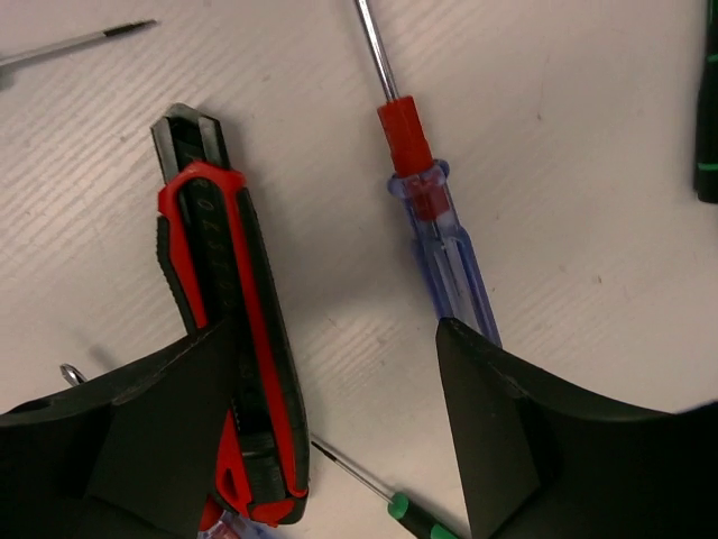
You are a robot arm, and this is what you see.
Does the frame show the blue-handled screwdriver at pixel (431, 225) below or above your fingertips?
above

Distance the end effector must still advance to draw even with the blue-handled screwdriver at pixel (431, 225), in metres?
0.020

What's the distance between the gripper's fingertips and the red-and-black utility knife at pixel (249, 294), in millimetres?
32

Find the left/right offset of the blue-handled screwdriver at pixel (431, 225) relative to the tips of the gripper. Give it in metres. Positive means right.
+0.030

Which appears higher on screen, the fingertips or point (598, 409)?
the fingertips

